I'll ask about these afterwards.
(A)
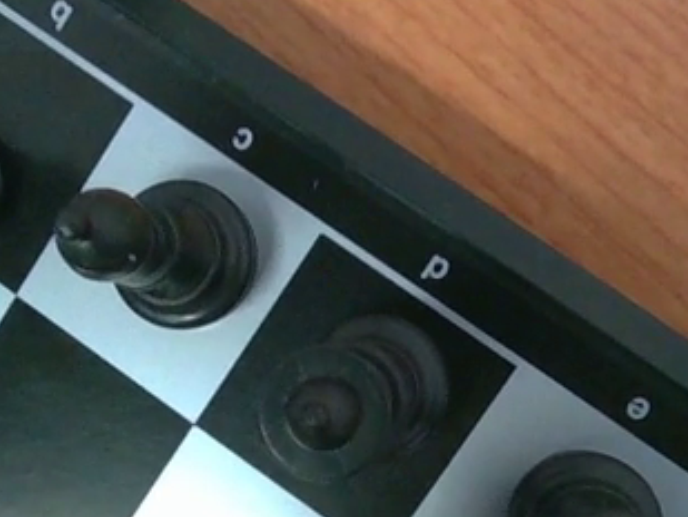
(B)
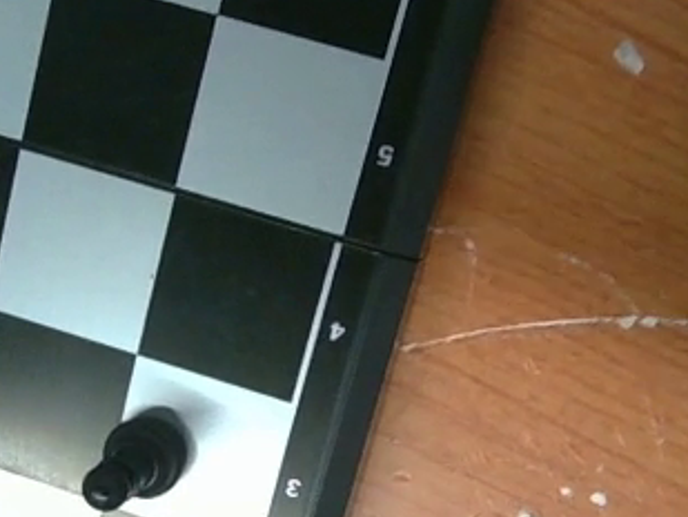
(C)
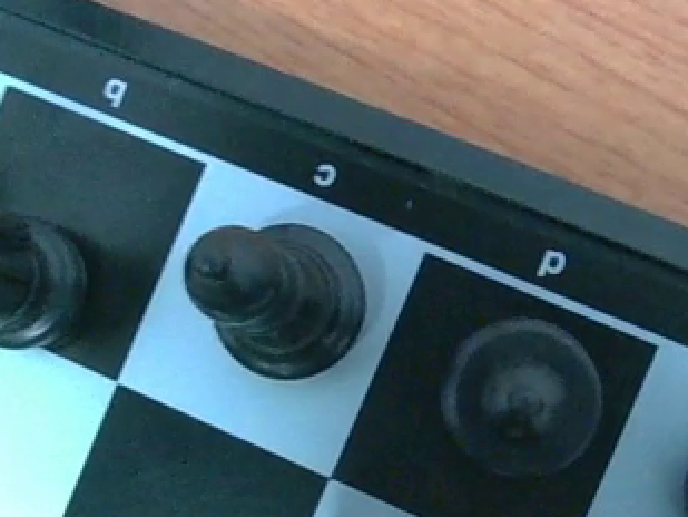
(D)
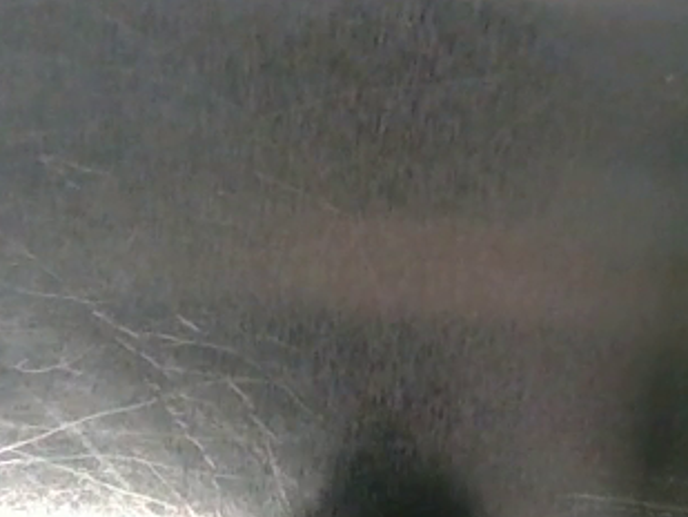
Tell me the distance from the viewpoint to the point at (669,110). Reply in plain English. The point at (669,110) sits about 8.2 centimeters away.
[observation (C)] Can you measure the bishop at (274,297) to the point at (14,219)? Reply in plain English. Somewhere around 4.1 centimeters.
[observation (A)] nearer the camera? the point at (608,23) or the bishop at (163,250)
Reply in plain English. The bishop at (163,250), I think.
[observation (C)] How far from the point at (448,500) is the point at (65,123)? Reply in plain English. About 7.2 centimeters apart.
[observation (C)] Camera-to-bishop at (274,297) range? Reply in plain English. 8.7 centimeters, roughly.
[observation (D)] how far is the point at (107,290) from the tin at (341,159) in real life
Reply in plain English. 2.7 centimeters
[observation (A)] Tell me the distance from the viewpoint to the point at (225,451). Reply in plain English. Its depth is about 11.8 centimeters.
